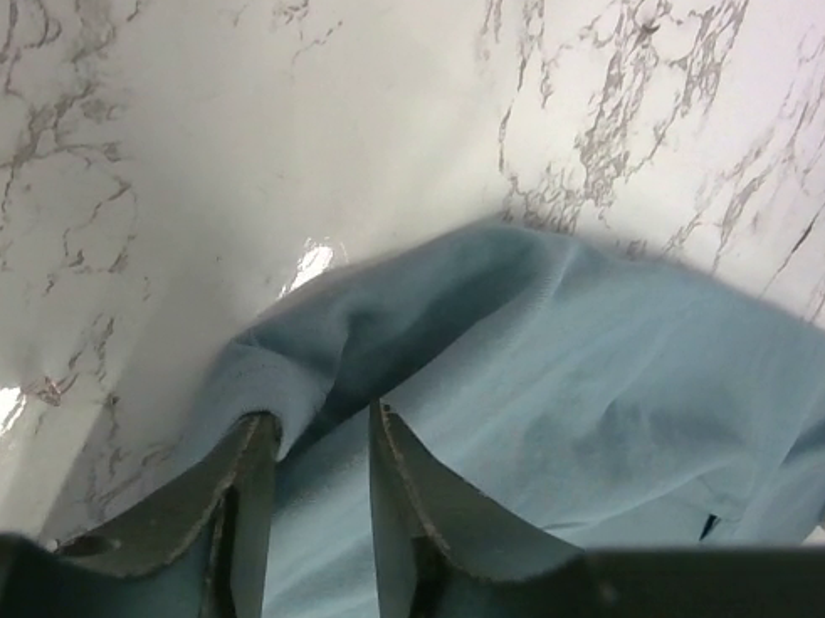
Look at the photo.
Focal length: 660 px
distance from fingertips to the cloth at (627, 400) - 0.179 meters
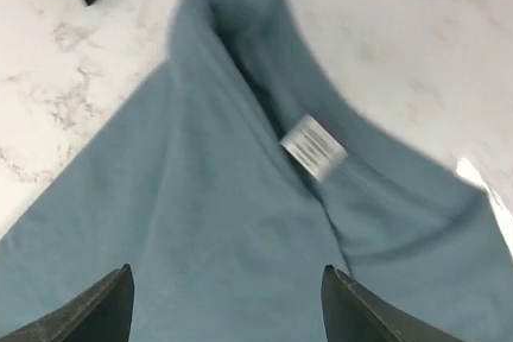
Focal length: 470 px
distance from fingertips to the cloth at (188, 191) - 0.132 meters
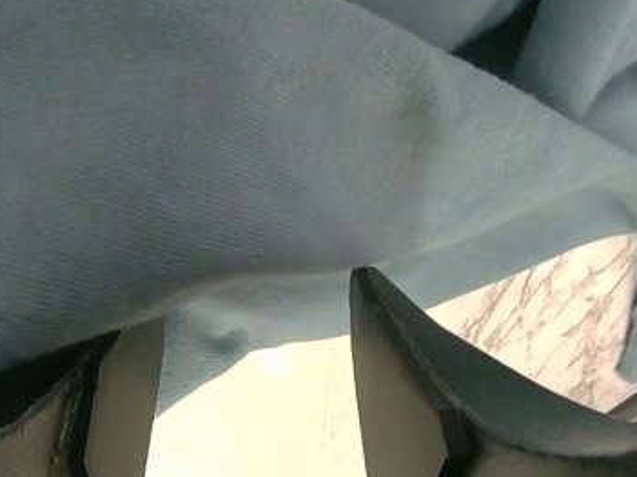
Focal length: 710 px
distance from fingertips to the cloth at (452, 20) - 0.072 meters
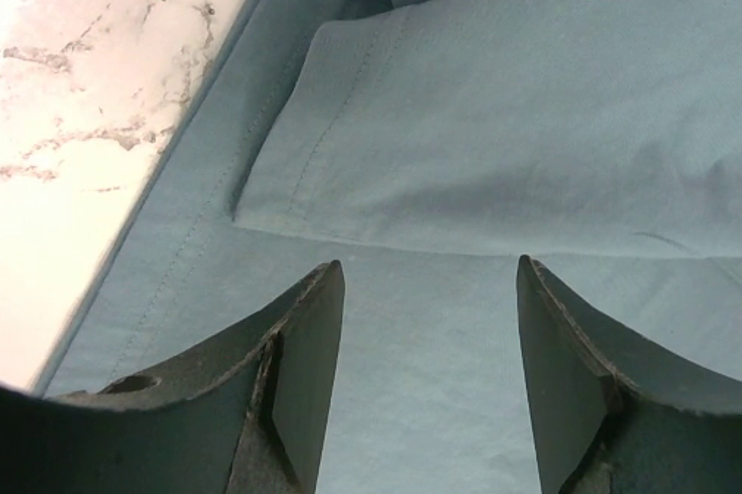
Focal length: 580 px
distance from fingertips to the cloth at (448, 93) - 0.079 meters
